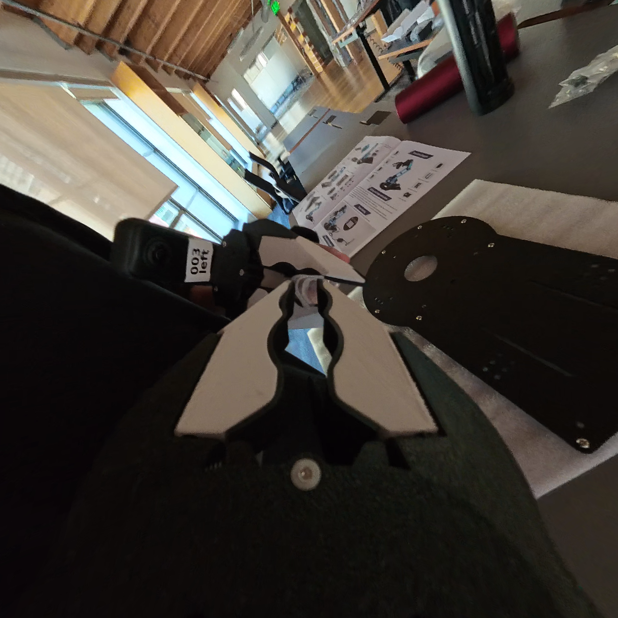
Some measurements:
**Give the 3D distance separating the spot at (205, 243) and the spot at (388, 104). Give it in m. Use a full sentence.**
The direct distance between the spot at (205, 243) and the spot at (388, 104) works out to 2.084 m.

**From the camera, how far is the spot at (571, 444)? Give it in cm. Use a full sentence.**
The distance from the camera to the spot at (571, 444) is 15.9 cm.

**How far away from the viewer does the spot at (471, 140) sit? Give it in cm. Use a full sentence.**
The spot at (471, 140) has a depth from the camera of 40.0 cm.

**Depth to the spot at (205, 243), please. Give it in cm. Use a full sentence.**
Measured from the camera, the spot at (205, 243) is 23.7 cm away.

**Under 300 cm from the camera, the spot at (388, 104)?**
Yep

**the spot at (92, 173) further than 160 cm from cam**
Yep

